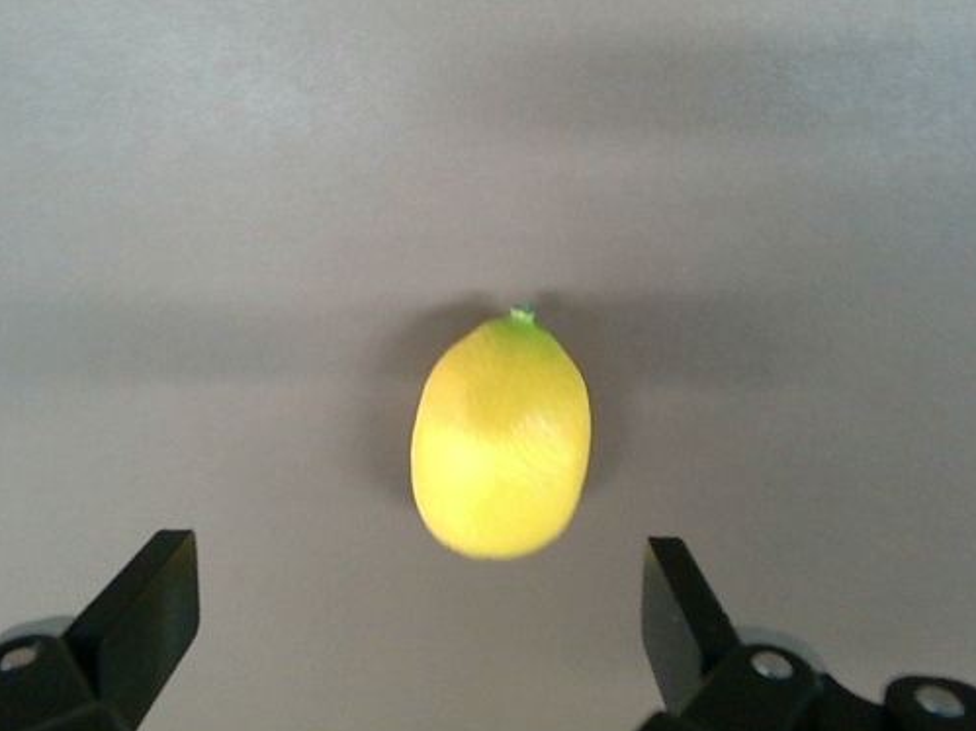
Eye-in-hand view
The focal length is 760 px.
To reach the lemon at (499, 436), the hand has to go right.
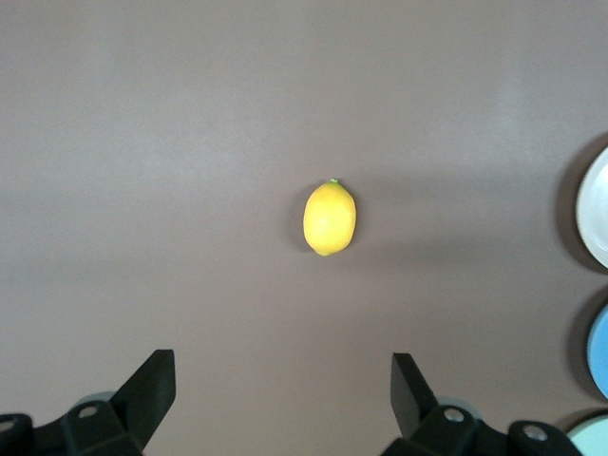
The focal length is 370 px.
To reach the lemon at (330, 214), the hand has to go right.
